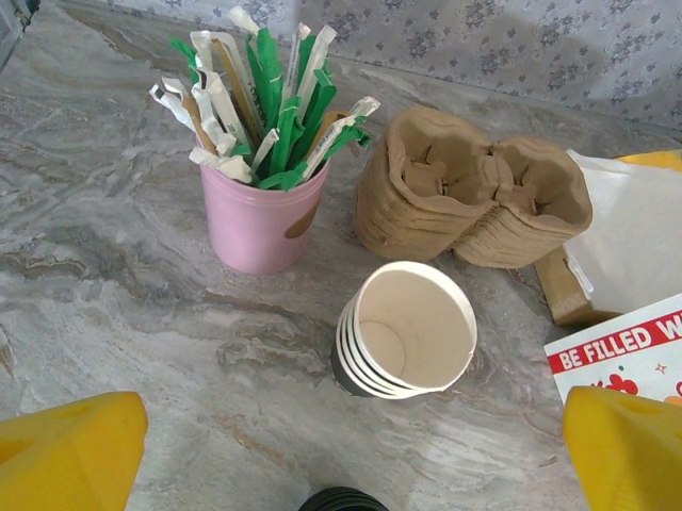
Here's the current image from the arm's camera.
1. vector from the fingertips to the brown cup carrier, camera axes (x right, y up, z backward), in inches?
5.9, 3.1, -10.9
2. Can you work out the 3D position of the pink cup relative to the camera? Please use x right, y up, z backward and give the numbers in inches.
-2.9, 1.0, -13.8
